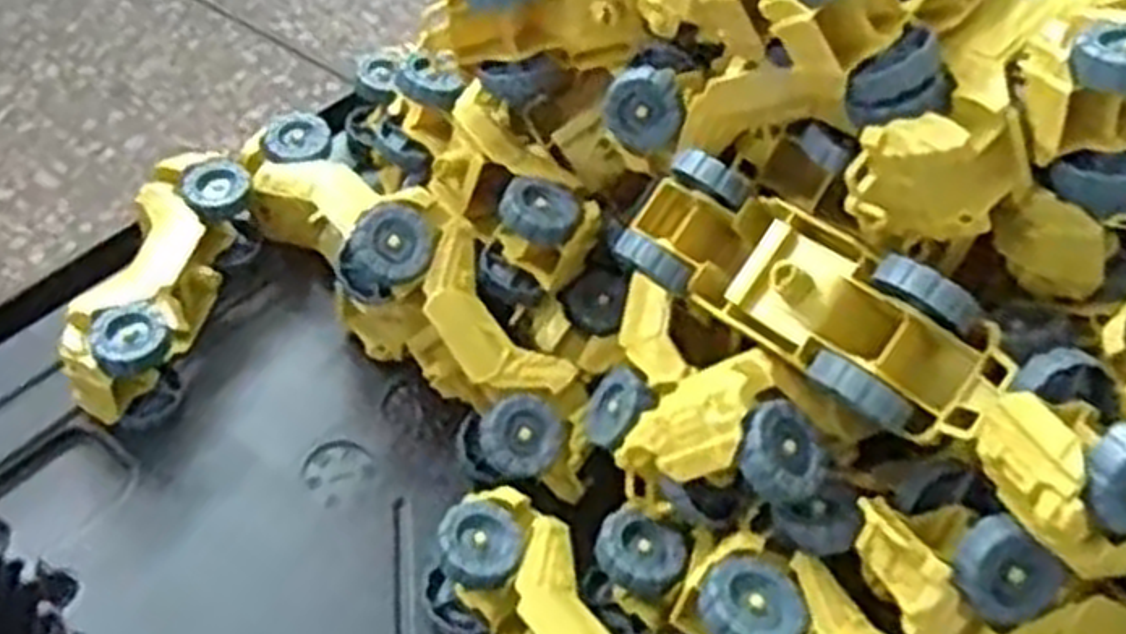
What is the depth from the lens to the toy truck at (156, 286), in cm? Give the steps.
Edges: (235, 158), (80, 408)
Real size across the view ≈ 16.6 cm
Size in the image = √((235 − 80)² + (408 − 158)²) = 294 px
Focal length ≈ 1190 px
Distance from the camera = focal length × real size ÷ size in the image = 1190 × 16.6 ÷ 294 = 67.2 cm
